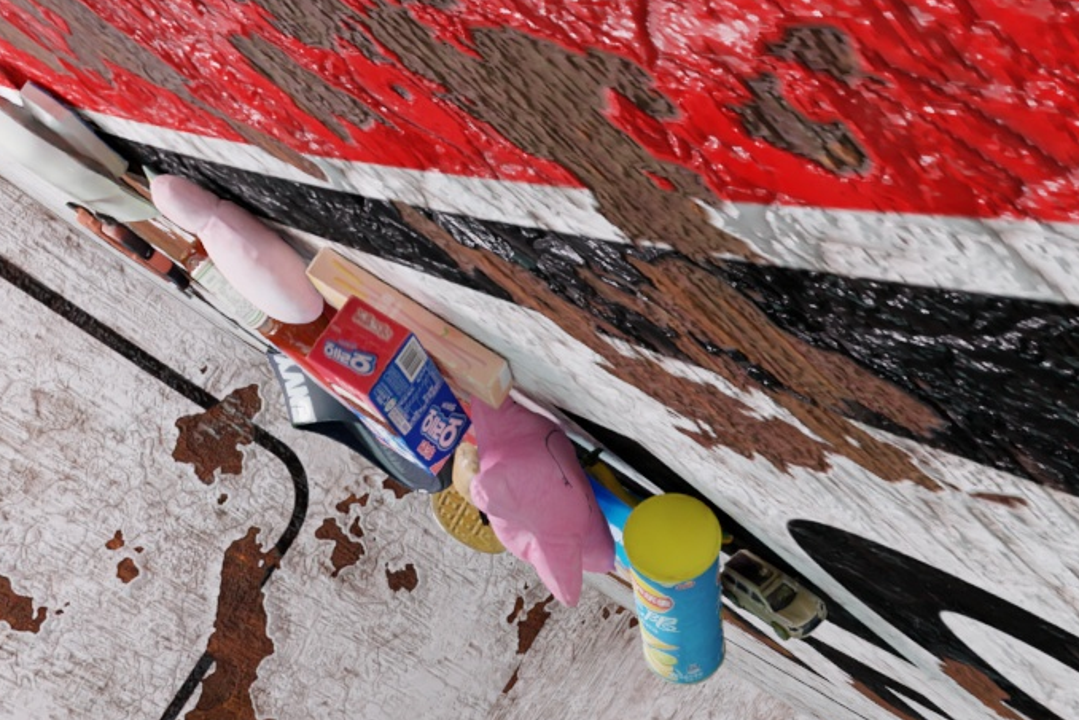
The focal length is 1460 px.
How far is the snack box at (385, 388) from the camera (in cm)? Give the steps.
Edges: (329, 322), (458, 444)
True size ≈ 12.7 cm
Size in the image = sqrt((458 - 329)^2 + (444 - 322)^2) = 178 px
Depth = focal length * true size / size in the image = 1460 * 12.7 / 178 = 104.2 cm
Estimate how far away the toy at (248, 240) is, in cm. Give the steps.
Edges: (166, 174), (315, 321)
True size ≈ 15.9 cm
Size in the image = sqrt((315 - 166)^2 + (321 - 174)^2) = 209 px
Depth = focal length * true size / size in the image = 1460 * 15.9 / 209 = 111.1 cm
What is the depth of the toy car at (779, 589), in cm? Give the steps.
Edges: (723, 562), (815, 628)
True size ≈ 8.8 cm
Size in the image = sqrt((815 - 723)^2 + (628 - 562)^2) = 113 px
Depth = focal length * true size / size in the image = 1460 * 8.8 / 113 = 113.7 cm
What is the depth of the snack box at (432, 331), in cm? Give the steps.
Edges: (310, 263), (510, 392)
True size ≈ 17.1 cm
Size in the image = sqrt((510 - 310)^2 + (392 - 263)^2) = 238 px
Depth = focal length * true size / size in the image = 1460 * 17.1 / 238 = 104.9 cm
